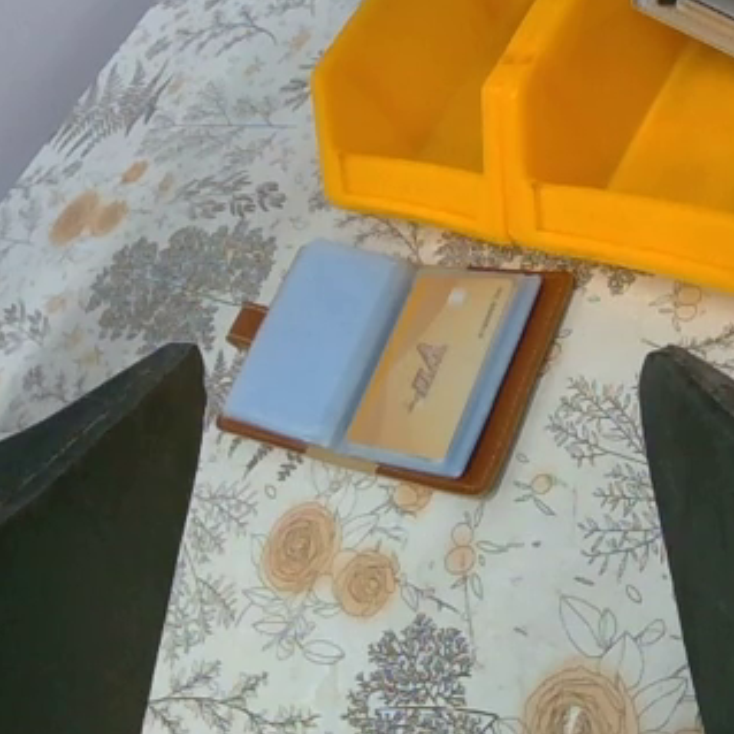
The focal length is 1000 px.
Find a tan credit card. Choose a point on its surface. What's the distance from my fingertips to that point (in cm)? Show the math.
Where the fingertips would meet: at (420, 371), depth ≈ 14.9 cm
Tan credit card: at (419, 387), depth ≈ 42.2 cm
Forward = object depth − fingertip depth = 42.2 − 14.9 = 27.3 cm
Right of the fingertips ≈ -0.2 cm
Down from the fingertips ≈ 4.0 cm
Total distance = √(forward² + right² + down²) = √(27.3² + (-0.2)² + 4.0²) = 27.6 cm
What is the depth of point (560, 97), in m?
0.41
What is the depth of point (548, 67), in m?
0.40
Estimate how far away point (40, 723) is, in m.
0.09
